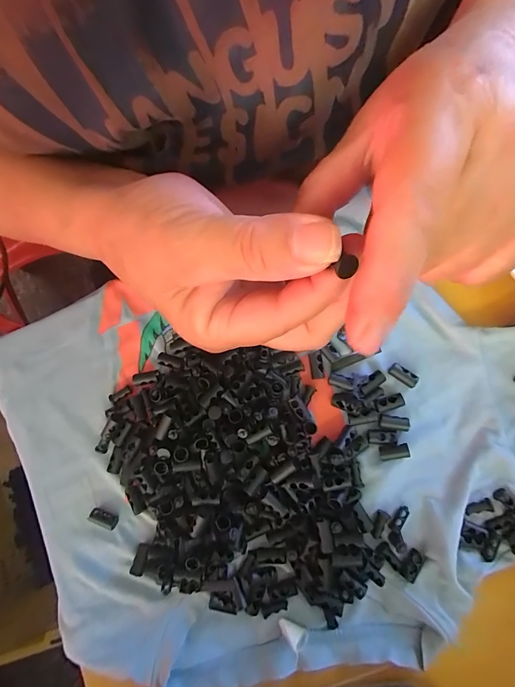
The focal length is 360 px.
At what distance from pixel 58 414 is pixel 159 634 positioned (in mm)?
162

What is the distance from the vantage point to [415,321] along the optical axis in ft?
0.798

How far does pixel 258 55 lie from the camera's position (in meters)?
0.167

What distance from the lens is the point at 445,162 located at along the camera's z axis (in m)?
0.103

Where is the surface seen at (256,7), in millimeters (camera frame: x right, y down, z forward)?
(0, -142, 154)

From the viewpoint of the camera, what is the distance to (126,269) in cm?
15.0

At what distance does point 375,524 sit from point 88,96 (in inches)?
11.06

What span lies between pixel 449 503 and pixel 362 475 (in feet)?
0.173

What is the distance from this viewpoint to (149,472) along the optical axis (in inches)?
9.32

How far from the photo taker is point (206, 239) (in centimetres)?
13.0

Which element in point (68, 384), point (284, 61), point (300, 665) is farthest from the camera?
point (68, 384)

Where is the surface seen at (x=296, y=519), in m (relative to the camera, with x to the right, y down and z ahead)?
(0.024, 0.109, 0.225)

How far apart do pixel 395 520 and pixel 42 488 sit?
9.59 inches

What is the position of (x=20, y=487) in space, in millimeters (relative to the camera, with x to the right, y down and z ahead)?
(-531, 322, 810)

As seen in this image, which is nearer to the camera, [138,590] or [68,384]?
[138,590]

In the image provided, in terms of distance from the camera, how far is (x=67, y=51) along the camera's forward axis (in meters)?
0.153

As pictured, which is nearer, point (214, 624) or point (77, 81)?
point (77, 81)

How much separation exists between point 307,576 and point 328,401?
106mm

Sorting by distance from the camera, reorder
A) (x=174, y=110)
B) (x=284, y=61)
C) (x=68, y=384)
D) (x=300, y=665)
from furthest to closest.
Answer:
(x=68, y=384) → (x=300, y=665) → (x=174, y=110) → (x=284, y=61)

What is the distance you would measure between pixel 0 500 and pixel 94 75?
0.886 metres

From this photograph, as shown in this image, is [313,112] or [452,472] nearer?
[313,112]

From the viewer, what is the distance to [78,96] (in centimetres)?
16.8

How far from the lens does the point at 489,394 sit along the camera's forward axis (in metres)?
0.232
